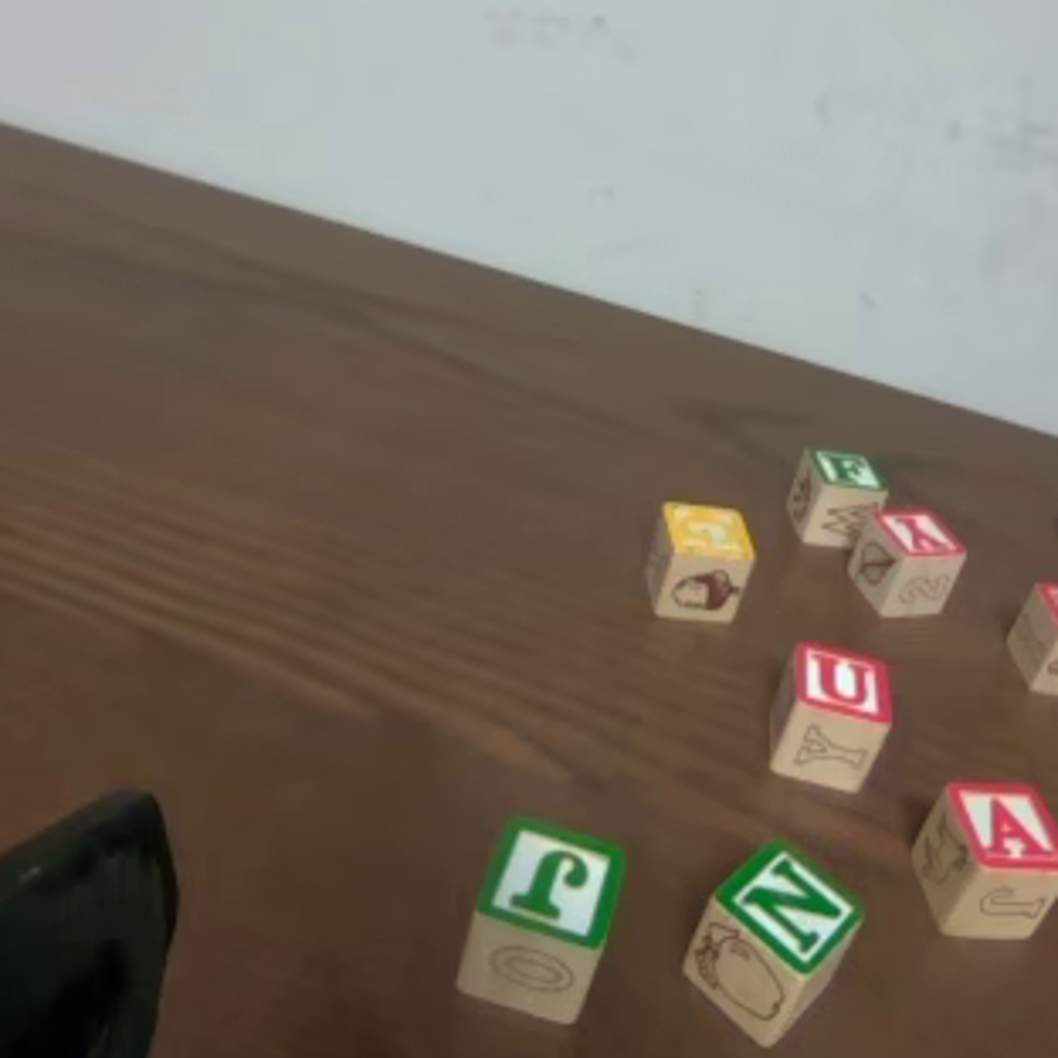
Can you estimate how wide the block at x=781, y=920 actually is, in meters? 0.041 meters
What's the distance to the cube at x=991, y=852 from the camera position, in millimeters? 297 millimeters
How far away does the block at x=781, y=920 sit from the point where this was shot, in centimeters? 26.3 centimeters
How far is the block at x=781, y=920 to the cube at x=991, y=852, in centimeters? 6.9 centimeters
